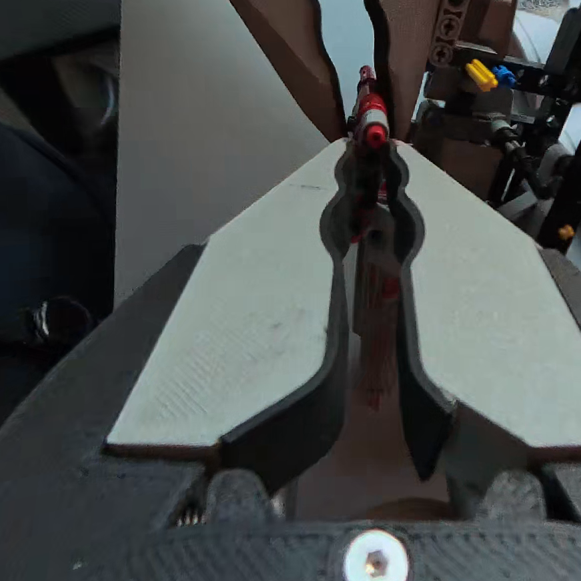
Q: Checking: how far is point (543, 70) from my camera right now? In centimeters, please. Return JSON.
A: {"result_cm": 14.3}
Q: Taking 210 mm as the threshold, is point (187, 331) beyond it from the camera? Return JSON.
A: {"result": false}
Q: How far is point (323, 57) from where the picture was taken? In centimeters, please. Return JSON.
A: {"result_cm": 13.9}
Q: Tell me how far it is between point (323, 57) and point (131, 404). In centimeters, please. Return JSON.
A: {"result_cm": 10.5}
